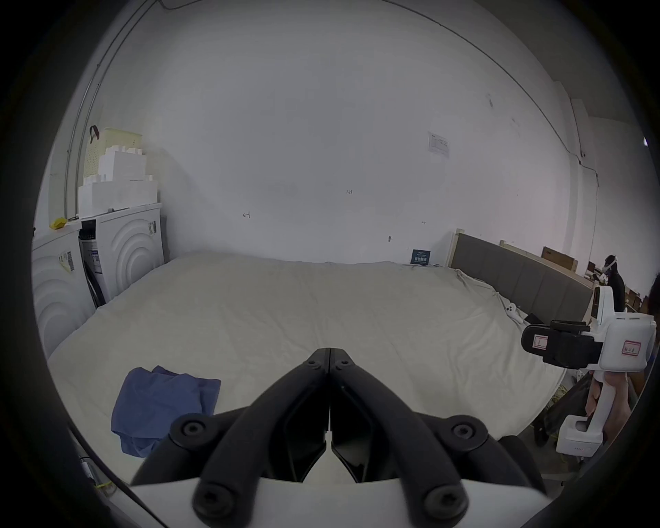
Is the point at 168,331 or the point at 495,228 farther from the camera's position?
the point at 495,228

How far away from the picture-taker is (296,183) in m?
1.132

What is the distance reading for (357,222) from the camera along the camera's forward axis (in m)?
1.279

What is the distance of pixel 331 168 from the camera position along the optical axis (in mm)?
1136

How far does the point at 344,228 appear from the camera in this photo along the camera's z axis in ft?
4.192

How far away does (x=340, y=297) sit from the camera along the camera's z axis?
800mm

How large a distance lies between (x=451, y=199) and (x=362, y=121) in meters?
0.930

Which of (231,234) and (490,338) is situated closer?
(490,338)

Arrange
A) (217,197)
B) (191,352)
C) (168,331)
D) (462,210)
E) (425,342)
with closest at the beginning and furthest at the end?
(191,352) < (168,331) < (425,342) < (217,197) < (462,210)

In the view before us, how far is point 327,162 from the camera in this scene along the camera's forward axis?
111.9 cm

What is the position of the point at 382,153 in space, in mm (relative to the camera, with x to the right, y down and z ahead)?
(349, -751, 1149)

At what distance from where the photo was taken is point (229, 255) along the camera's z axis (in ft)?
3.679

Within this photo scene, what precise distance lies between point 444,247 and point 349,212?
89.1cm

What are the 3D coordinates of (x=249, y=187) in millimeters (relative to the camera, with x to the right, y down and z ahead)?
(-502, -477, 1088)

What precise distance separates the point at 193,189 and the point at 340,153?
98.9cm

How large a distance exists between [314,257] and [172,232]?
1.050 metres

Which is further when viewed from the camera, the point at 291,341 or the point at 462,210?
the point at 462,210

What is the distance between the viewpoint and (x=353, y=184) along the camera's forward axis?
3.911ft

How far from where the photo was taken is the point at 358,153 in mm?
1128

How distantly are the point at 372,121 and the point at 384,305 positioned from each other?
1.164 metres

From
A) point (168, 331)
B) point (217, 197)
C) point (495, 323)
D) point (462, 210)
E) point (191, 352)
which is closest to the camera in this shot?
point (191, 352)

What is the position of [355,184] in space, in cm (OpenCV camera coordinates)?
(16.5, -52.3, 119.3)

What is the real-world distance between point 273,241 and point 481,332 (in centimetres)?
122.8
